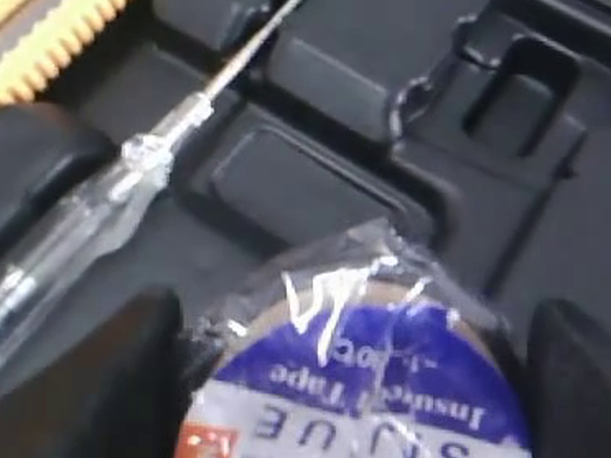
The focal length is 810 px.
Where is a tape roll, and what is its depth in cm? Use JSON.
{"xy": [356, 424], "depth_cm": 10.4}
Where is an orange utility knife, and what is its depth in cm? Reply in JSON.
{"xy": [23, 18], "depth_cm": 18.8}
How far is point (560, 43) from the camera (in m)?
0.20
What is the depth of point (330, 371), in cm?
10.6
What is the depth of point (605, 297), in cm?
15.7
